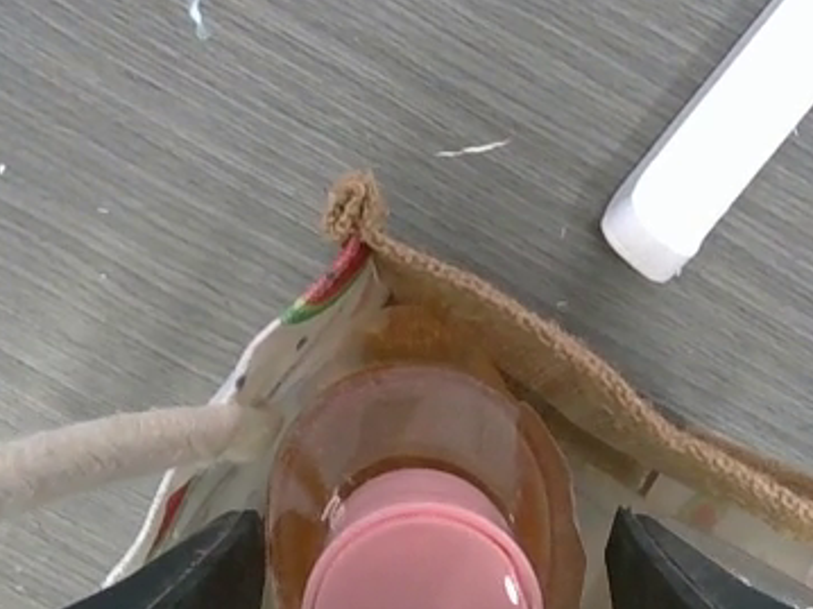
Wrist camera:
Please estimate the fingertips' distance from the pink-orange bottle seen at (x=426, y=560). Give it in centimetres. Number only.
4.0
